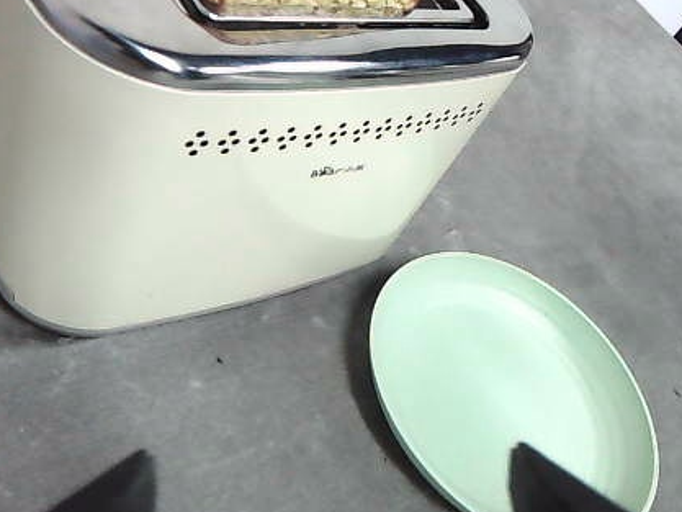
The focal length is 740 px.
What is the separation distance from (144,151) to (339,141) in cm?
8.8

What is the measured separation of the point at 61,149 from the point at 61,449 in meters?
0.142

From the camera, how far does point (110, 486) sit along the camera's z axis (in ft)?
0.340

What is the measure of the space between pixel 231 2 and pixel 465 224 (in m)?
0.335

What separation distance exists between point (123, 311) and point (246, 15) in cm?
15.2

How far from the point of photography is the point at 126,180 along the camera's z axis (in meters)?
0.279

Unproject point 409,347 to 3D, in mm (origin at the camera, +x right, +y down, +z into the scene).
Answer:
(43, 57, 461)

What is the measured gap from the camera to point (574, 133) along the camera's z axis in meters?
0.743

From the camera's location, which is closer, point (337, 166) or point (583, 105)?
point (337, 166)

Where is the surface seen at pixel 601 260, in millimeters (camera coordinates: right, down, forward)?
(216, 4, 621)

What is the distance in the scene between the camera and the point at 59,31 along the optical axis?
24.2 cm

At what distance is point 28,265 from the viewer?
0.324 metres

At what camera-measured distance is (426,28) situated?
0.332m

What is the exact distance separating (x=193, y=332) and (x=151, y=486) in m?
0.287

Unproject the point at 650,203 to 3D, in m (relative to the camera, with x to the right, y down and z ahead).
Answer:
(0.296, -0.050, 0.719)

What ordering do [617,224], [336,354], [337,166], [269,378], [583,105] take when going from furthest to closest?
[583,105] → [617,224] → [336,354] → [269,378] → [337,166]

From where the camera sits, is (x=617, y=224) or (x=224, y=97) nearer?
(x=224, y=97)

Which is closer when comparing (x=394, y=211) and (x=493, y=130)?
(x=394, y=211)

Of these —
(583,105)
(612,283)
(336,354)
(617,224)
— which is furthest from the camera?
(583,105)

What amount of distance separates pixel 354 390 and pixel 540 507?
32.5cm

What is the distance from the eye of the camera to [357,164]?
13.59 inches

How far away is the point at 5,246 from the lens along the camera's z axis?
32.6cm

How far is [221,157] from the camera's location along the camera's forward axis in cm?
28.8
